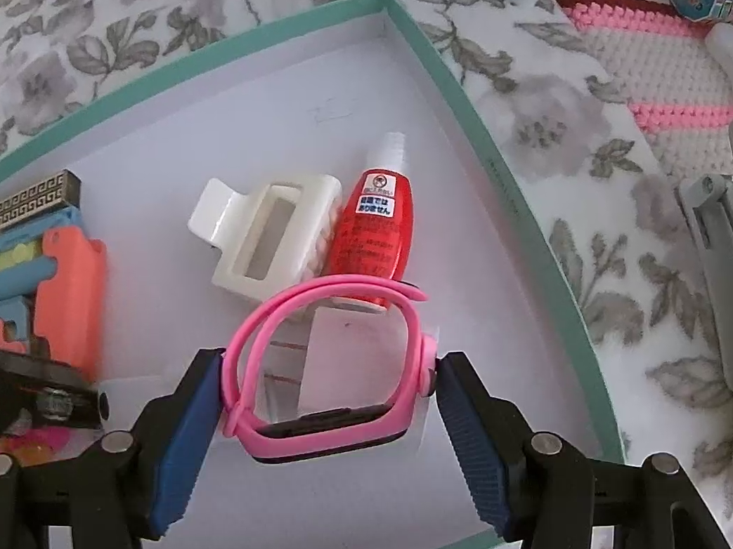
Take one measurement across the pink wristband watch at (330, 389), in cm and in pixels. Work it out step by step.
Actual size ≈ 4.8 cm
Opposite edges: (311, 280), (341, 451)
Apparent size = √((341 − 311)² + (451 − 280)²) = 174 px
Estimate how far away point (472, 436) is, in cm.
8.6
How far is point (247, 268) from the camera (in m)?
0.15
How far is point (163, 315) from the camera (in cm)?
17.7
